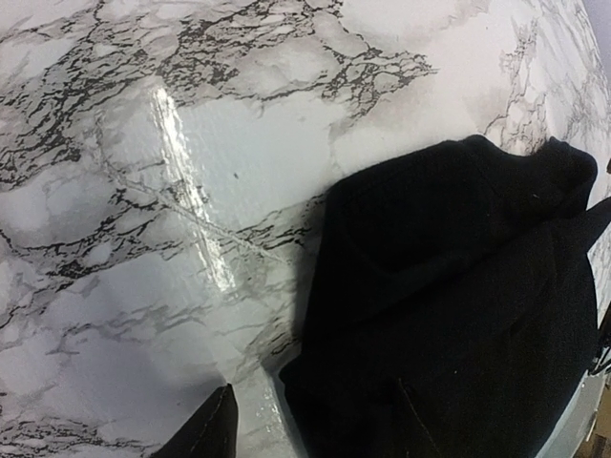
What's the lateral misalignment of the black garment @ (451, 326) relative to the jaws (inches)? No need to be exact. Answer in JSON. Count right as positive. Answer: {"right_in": 2}
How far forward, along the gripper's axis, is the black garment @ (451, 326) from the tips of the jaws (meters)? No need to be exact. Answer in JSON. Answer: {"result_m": 0.03}
